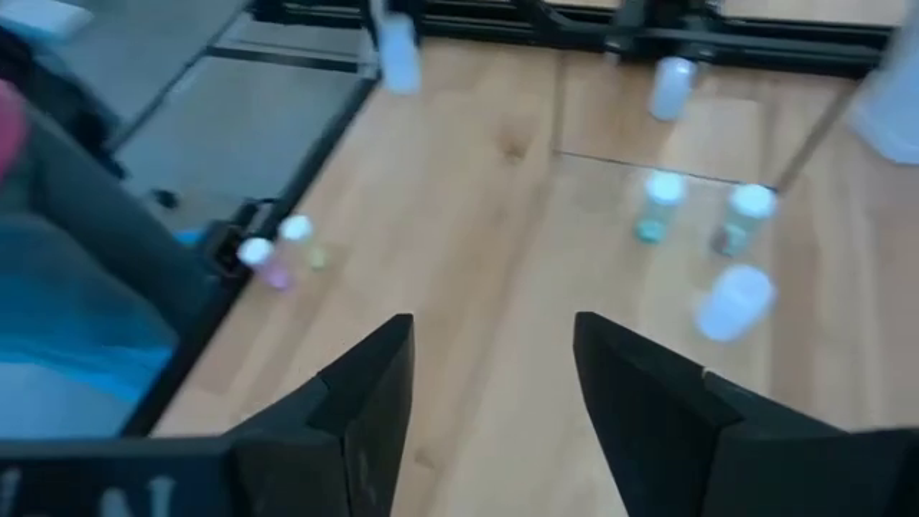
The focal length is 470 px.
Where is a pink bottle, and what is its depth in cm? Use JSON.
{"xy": [256, 253], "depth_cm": 43.1}
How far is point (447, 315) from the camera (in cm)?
43.7
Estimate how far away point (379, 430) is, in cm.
7.2
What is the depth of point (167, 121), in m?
2.102
